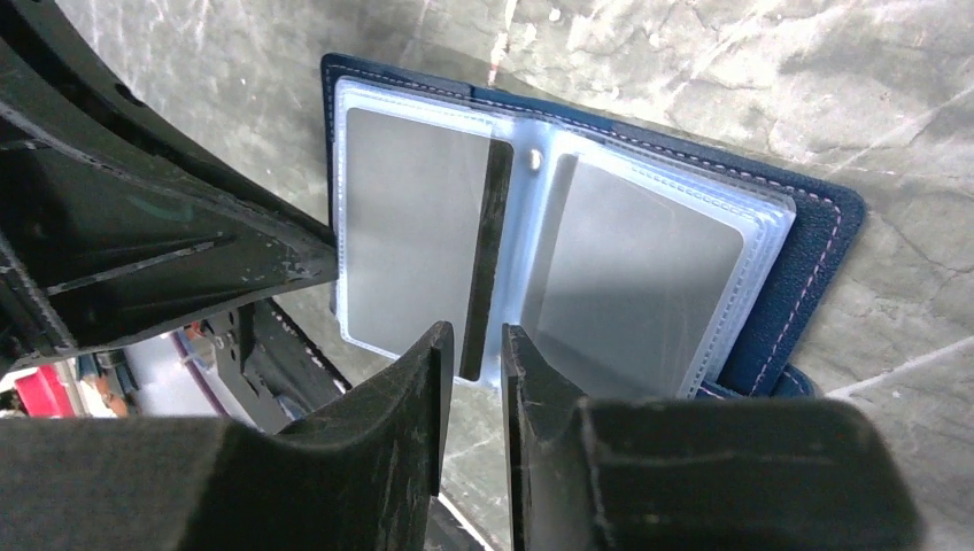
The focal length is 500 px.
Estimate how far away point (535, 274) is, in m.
0.144
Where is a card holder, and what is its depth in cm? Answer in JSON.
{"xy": [528, 126], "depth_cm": 13.4}
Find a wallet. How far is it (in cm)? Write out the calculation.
Location: (546, 218)
Opposite edges: (329, 200), (812, 310)
Apparent size = √((812 − 329)² + (310 − 200)²) = 495 px
Physical size ≈ 14.3 cm
Depth = focal length × physical size ÷ apparent size = 500 × 14.3 ÷ 495 = 14.4 cm
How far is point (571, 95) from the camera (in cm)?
13.4
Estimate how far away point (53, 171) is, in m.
0.130
